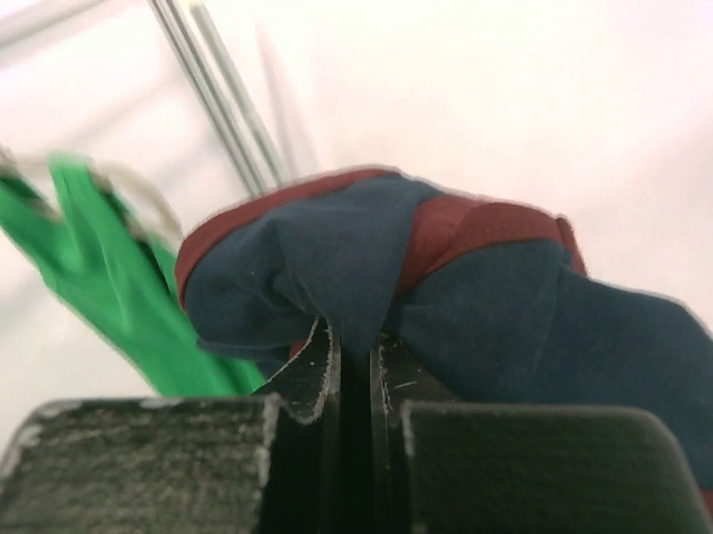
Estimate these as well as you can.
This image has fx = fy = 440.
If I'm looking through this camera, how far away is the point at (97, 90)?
~24.2 inches.

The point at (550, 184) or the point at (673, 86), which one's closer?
The point at (673, 86).

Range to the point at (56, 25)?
~22.0 inches.

